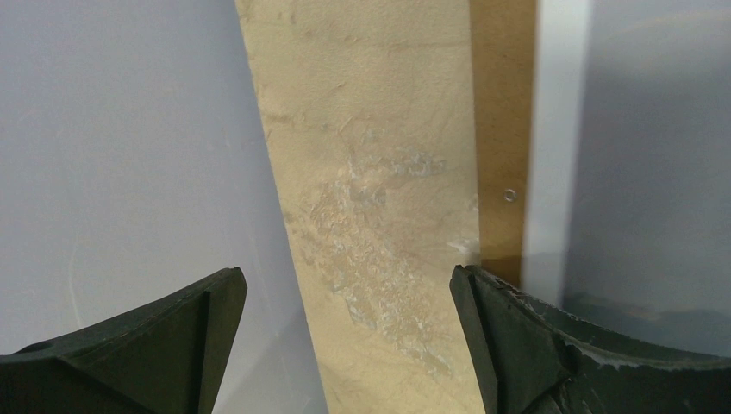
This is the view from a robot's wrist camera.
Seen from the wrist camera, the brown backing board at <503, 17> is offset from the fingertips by 1.9 inches right.
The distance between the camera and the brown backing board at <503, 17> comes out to 4.3 inches.
